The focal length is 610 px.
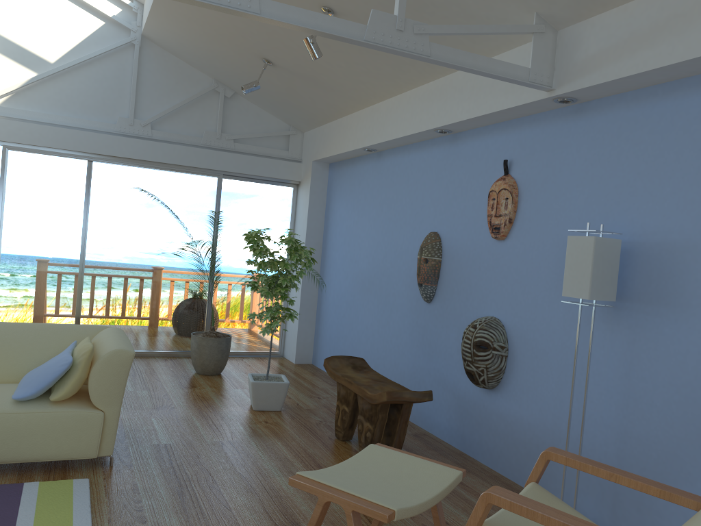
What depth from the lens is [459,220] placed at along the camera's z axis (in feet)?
14.1

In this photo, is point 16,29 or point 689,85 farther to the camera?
point 16,29

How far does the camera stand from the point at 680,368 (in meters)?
2.68

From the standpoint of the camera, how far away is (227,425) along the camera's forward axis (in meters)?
4.20

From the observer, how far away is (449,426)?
4.24 m

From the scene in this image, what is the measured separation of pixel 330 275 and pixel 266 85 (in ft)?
6.60

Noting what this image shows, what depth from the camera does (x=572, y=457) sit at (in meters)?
2.24

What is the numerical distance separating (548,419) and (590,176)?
4.44ft

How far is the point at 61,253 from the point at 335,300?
8.93ft

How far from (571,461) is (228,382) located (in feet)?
12.4

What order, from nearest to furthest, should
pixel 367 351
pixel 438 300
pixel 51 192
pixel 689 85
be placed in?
pixel 689 85, pixel 438 300, pixel 367 351, pixel 51 192

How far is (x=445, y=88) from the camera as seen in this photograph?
422cm

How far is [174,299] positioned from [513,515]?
498 cm

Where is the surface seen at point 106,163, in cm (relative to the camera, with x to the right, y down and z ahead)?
(-243, -99, 603)

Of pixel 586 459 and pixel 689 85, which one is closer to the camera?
pixel 586 459

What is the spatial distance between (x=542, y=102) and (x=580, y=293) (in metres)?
1.15

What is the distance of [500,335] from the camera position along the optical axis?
374cm

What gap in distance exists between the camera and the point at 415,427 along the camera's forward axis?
4.57 meters

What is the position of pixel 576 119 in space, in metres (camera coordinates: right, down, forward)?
(1.25, -0.79, 3.36)

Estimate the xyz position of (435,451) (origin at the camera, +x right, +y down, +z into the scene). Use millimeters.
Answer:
(566, 1253, 4034)

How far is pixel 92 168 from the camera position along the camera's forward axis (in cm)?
598

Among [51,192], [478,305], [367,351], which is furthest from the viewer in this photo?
[51,192]

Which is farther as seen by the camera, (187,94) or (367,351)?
(187,94)
